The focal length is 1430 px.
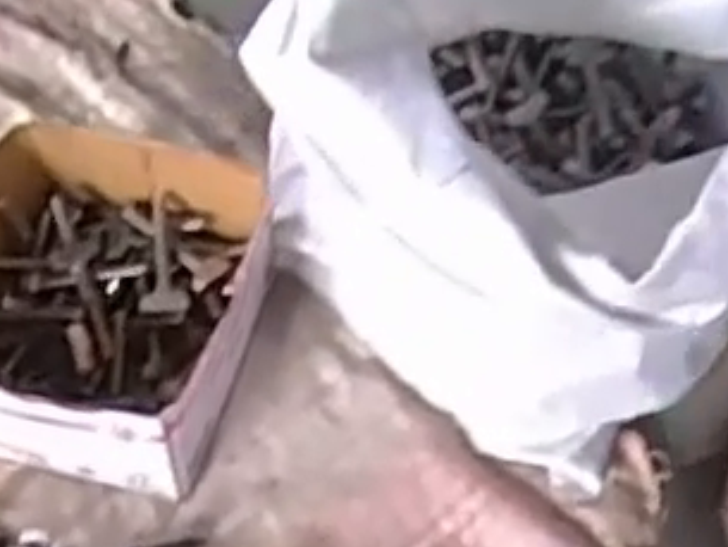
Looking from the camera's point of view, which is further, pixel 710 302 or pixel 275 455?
pixel 275 455

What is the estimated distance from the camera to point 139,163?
2.369 ft

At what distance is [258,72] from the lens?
568 millimetres

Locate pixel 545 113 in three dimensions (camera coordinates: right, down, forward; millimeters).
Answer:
(96, -85, 754)

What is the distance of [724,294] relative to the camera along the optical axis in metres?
0.52

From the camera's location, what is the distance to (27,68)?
84.1 centimetres

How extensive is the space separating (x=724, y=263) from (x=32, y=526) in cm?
35.6

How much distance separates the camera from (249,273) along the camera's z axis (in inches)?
27.32

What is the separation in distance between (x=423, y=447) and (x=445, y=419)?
0.02 m

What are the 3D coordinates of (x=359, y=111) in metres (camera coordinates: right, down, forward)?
(-0.002, -0.059, 0.519)

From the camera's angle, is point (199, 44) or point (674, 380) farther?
point (199, 44)

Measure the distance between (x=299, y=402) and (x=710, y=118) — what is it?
26.6 cm

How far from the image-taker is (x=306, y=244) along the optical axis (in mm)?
703

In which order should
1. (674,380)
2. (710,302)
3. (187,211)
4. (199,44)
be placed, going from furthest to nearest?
(199,44), (187,211), (674,380), (710,302)

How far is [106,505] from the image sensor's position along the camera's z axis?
27.22 inches

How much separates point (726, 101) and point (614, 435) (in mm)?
196

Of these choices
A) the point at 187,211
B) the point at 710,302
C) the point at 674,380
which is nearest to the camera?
the point at 710,302

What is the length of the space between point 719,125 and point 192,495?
33.8 cm

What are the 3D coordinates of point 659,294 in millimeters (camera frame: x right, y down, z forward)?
(106, 8, 509)

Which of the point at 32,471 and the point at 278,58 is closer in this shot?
the point at 278,58

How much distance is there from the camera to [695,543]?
0.66m

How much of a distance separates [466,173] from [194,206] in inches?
10.02

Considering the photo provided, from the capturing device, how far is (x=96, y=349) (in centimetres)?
70.0
